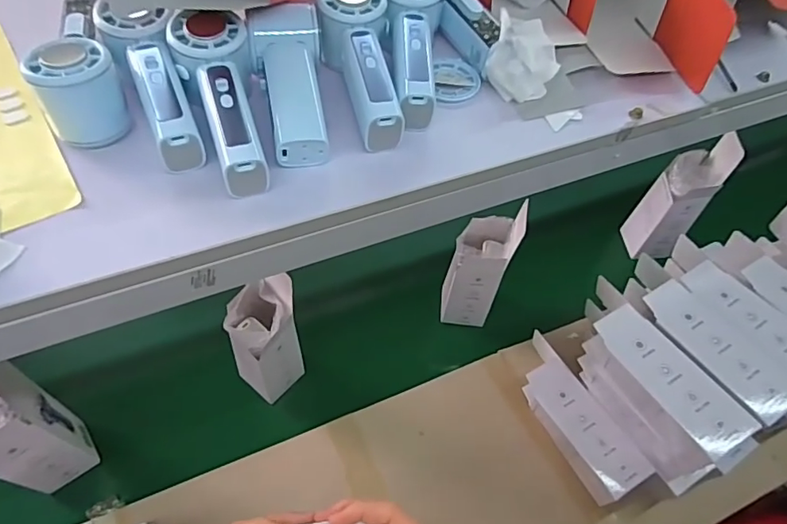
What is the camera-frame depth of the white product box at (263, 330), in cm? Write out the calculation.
Opposite edges: (254, 283), (272, 403)
Actual size across the line of sight ≈ 16.6 cm
Apparent size = √((272 − 254)² + (403 − 283)²) = 121 px
Focal length ≈ 530 px
Depth = focal length × actual size ÷ apparent size = 530 × 16.6 ÷ 121 = 72.7 cm
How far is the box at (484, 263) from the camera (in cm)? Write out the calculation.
Opposite edges: (526, 199), (467, 326)
Actual size across the line of sight ≈ 21.3 cm
Apparent size = √((526 − 467)² + (326 − 199)²) = 140 px
Depth = focal length × actual size ÷ apparent size = 530 × 21.3 ÷ 140 = 80.6 cm
